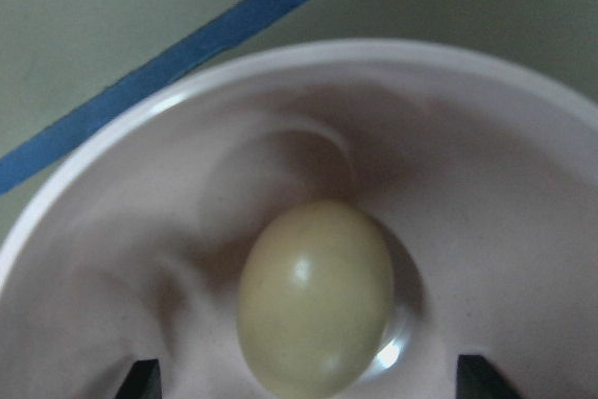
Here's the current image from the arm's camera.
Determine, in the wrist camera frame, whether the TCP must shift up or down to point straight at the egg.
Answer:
up
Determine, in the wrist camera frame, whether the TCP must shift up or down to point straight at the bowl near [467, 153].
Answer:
up
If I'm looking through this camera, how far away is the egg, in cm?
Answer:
12.7
